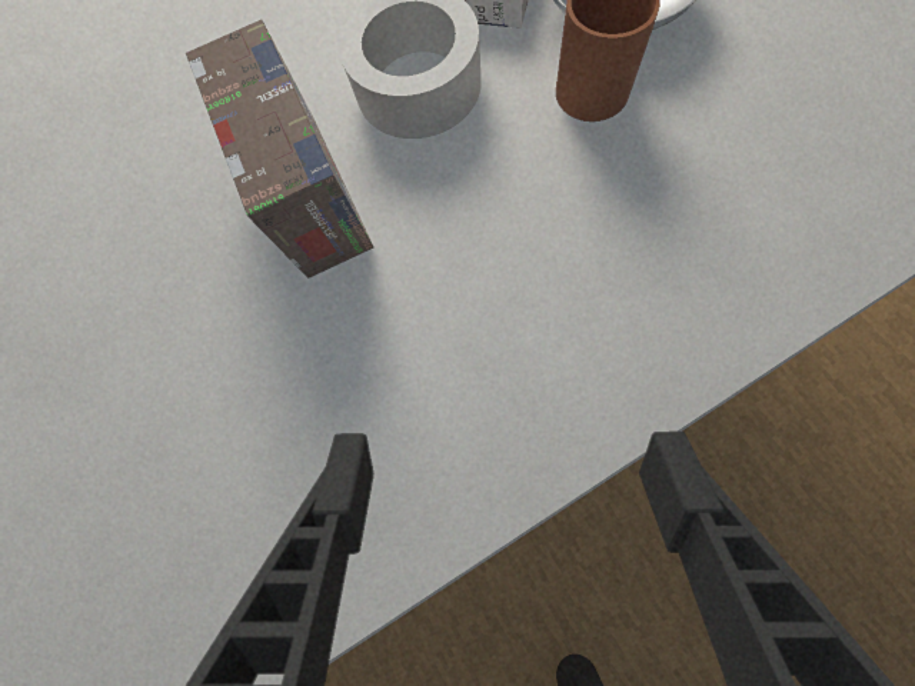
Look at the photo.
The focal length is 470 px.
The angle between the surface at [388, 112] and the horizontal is 90 degrees.
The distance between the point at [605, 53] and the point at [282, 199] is 24.3 centimeters.
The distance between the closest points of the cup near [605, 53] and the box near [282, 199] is 19.3 centimeters.
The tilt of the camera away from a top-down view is 17 degrees.
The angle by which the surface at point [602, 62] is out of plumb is 1 degree.
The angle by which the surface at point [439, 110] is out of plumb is 0 degrees.
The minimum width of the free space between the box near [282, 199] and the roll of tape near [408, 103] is 4.0 centimeters.
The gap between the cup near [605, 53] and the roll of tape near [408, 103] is 6.4 centimeters.
